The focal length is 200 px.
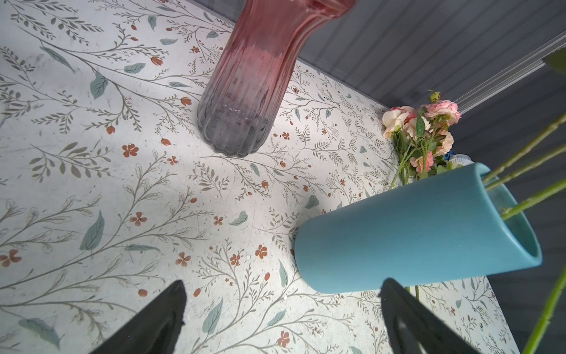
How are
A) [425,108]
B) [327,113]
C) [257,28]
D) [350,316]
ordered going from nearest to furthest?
[257,28] → [350,316] → [327,113] → [425,108]

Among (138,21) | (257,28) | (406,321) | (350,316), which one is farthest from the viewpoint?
(138,21)

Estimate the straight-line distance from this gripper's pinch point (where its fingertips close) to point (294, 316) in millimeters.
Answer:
191

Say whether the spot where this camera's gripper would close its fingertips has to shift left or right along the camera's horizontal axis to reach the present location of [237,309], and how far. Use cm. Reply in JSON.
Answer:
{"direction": "left", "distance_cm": 5.1}

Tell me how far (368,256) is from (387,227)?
0.108 ft

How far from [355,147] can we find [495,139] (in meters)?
0.497

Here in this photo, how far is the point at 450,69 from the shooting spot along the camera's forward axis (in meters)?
0.582

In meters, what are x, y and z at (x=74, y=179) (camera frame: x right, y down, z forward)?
(-0.209, 0.002, 0.198)

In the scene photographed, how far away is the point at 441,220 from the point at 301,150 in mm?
258

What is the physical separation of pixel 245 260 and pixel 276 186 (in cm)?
11.4

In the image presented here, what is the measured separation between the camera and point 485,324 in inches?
17.11

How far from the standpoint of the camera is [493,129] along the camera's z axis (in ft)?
1.998

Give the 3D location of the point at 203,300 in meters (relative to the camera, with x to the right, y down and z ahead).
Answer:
(-0.084, 0.122, 0.210)

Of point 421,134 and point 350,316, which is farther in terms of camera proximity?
point 421,134

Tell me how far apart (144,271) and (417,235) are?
24.8 centimetres

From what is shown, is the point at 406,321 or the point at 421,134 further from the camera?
the point at 421,134

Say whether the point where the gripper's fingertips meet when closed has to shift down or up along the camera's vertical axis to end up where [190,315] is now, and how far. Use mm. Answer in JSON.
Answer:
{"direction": "down", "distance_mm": 81}

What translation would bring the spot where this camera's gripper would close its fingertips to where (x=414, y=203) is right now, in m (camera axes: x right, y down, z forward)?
(0.104, -0.031, 0.061)

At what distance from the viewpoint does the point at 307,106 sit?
43.7 centimetres

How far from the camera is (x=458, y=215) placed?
13.1 centimetres

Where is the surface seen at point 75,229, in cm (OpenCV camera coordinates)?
(-19.4, 4.5, 18.4)

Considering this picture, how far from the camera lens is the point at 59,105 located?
0.710 ft

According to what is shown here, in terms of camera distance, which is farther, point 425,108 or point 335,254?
point 425,108

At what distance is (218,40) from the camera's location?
0.383 meters

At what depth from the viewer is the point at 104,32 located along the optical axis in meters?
0.276

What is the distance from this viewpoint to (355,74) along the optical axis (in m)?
0.586

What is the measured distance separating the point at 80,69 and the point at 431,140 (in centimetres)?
67.9
